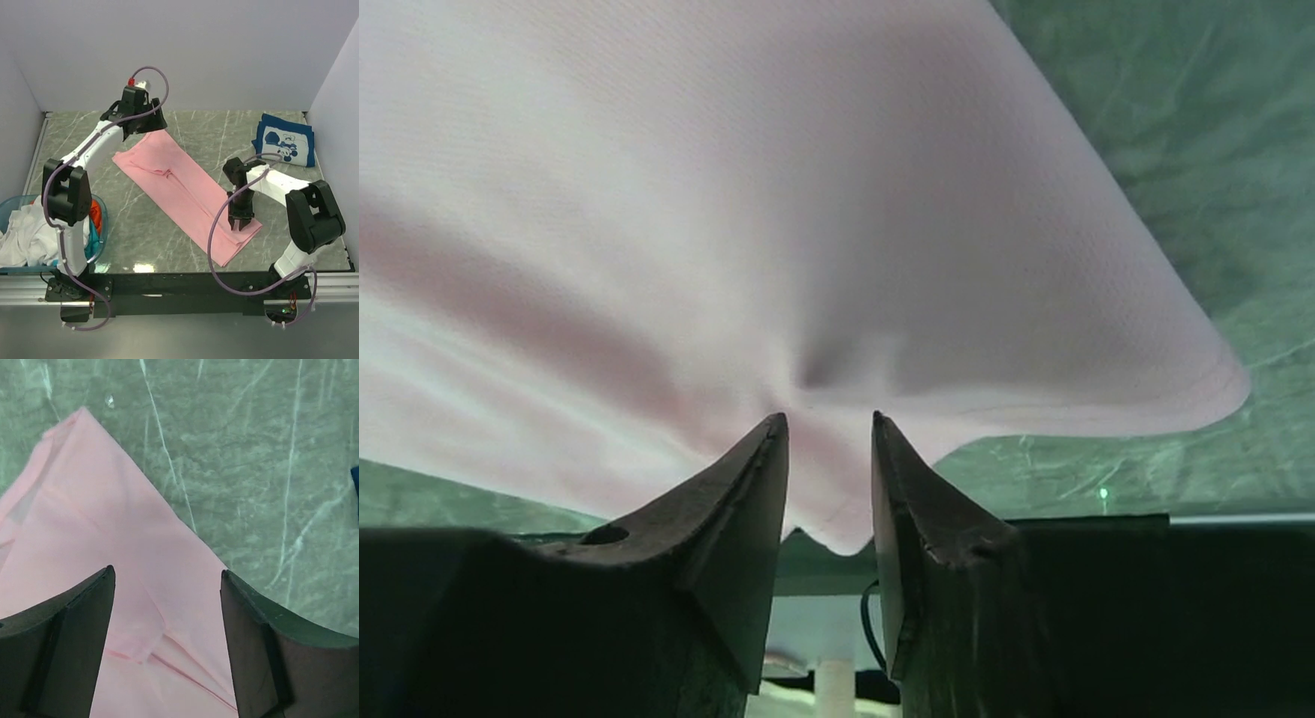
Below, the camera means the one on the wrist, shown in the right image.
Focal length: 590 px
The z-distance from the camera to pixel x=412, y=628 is 1.2in.
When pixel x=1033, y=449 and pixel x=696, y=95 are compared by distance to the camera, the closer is pixel x=696, y=95.
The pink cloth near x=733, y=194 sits 4.5in from the camera.
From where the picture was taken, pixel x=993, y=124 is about 3.8in away.
